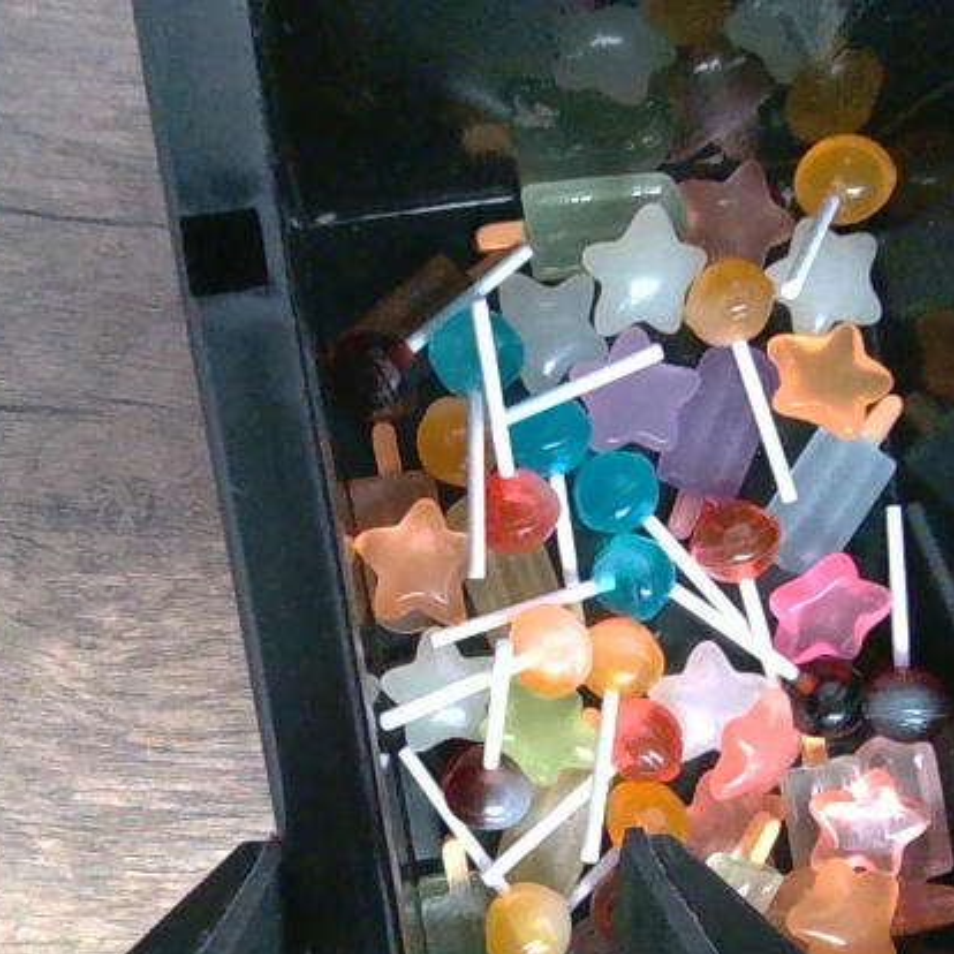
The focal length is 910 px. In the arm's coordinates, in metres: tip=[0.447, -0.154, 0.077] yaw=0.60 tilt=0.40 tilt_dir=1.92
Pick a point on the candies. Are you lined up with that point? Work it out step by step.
Candies: pixel (632, 577)
Going straight down, the gripper lands at: (425, 748)
Error right in the picture: about 0.034 m
Error up in the picture: about 0.029 m
Picture right, in the arm's axes = (cos(yaw), sin(yaw)) = (cos(0.60), sin(0.60)) = (0.825, 0.565)
Picture up, in the arm's axes = (-sin(yaw), cos(yaw)) = (-0.565, 0.825)
Move = error right * picture right + error up * picture up = 0.034 * (0.825, 0.565) + 0.029 * (-0.565, 0.825) = (0.012, 0.043) m
Target = tip + move = (0.447, -0.154) + (0.012, 0.043) = (0.459, -0.111) m
Length of the move = sqrt(0.012^2 + 0.043^2) = 0.045 m
Lined up (within 0.02 m)? 0.045 >= 0.02, so no
